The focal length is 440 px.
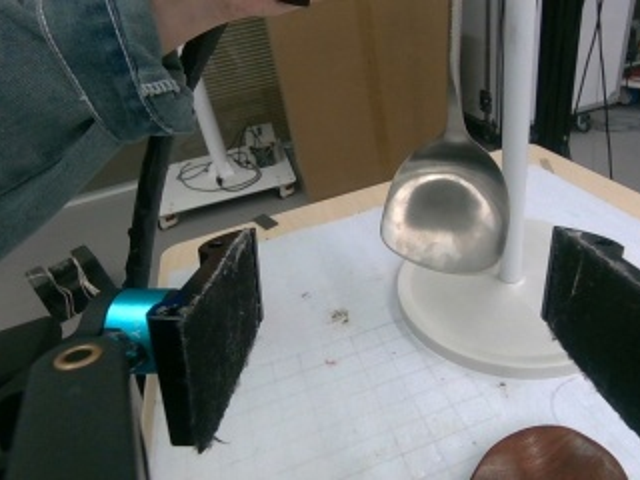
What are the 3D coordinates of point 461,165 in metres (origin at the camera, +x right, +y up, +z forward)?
(0.077, 0.041, 0.230)

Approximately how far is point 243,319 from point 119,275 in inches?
75.82

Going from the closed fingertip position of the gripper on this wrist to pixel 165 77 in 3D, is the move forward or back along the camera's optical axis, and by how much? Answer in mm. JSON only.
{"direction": "forward", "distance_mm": 177}

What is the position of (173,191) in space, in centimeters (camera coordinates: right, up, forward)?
(-73.8, 24.8, 227.0)

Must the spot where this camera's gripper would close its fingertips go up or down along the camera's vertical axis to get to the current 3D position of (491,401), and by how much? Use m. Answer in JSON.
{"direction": "down", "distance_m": 0.109}

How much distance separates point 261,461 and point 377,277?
21.0 cm

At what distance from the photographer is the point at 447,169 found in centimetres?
23.2

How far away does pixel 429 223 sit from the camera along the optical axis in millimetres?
235

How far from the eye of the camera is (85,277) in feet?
5.397

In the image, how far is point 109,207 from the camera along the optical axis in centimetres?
250.0

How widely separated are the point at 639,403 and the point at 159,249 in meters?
2.035

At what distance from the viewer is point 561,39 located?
1207mm

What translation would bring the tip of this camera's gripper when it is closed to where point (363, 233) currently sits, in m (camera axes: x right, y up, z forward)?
(0.034, 0.015, 0.413)

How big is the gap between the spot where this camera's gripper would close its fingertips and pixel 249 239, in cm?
3.7

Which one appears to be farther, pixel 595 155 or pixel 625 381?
pixel 595 155

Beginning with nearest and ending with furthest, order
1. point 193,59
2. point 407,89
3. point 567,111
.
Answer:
point 193,59 → point 567,111 → point 407,89

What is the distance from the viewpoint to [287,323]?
16.48 inches

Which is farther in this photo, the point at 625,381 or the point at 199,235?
the point at 199,235

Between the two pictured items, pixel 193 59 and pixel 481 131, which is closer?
pixel 193 59

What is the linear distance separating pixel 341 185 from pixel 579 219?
162.0cm

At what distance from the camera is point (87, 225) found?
2351 mm

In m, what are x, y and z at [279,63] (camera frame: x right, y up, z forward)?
(-0.160, 0.705, 1.746)

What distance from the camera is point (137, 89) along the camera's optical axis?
0.283 m

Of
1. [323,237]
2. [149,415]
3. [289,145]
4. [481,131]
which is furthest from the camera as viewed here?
[289,145]

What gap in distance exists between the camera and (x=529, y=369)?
306 millimetres

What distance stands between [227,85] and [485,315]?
2.453 metres

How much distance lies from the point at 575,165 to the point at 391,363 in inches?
17.03
